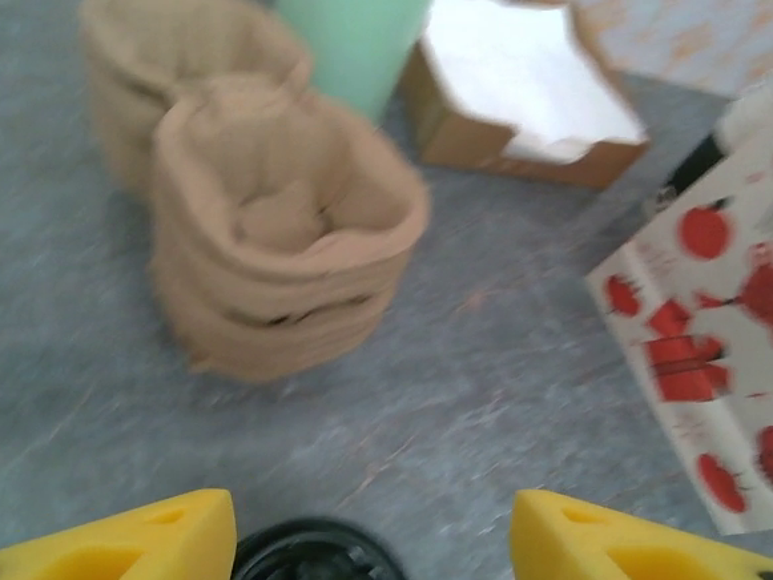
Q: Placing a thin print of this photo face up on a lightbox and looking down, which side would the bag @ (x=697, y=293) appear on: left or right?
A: Right.
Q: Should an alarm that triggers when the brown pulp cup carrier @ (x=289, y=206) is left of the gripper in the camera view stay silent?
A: No.
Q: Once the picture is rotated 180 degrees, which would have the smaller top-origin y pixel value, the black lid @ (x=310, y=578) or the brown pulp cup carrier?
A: The black lid.
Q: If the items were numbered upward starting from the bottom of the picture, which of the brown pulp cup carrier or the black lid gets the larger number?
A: The brown pulp cup carrier.
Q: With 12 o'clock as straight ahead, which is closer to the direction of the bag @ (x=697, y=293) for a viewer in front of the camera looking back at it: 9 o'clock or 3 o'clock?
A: 9 o'clock.
